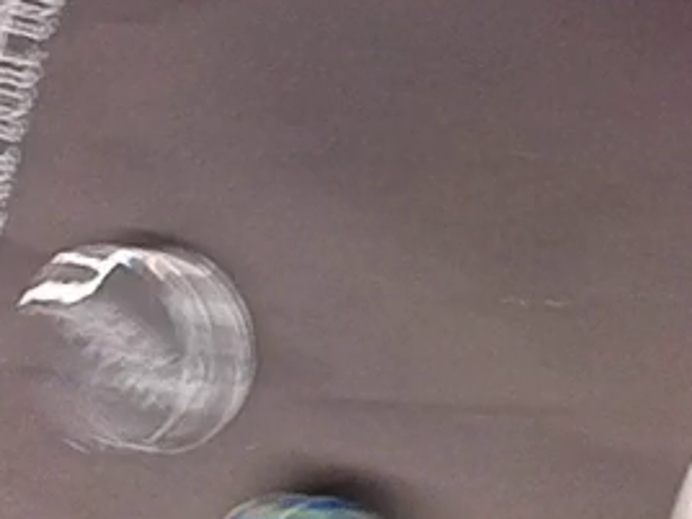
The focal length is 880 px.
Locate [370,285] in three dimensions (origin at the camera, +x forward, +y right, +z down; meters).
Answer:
(0.236, 0.007, 0.007)

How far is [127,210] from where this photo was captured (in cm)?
25.6

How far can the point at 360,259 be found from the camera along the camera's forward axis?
0.24 meters

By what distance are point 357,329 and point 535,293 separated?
0.161ft

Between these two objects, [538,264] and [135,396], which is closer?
[538,264]

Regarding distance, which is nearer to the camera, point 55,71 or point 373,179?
point 373,179

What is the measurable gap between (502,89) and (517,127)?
1.1 centimetres

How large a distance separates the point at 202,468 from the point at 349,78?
0.12 metres

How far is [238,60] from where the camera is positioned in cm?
24.3

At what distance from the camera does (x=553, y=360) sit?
223 mm

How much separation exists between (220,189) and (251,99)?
0.03 metres

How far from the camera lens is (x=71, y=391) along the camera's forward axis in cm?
26.3

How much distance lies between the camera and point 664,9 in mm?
207

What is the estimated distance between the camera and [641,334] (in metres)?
0.21

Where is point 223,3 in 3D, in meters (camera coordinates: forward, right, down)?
(0.243, -0.037, -0.071)

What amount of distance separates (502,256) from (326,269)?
48mm

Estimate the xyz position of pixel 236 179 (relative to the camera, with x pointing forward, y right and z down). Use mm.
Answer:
(245, -31, -22)

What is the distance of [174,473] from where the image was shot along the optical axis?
25.9 centimetres

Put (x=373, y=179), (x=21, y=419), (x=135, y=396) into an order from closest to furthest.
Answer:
(x=373, y=179)
(x=135, y=396)
(x=21, y=419)

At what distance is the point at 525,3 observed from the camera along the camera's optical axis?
218mm

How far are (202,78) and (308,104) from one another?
0.110 ft

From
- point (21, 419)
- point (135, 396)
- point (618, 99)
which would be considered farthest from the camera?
point (21, 419)
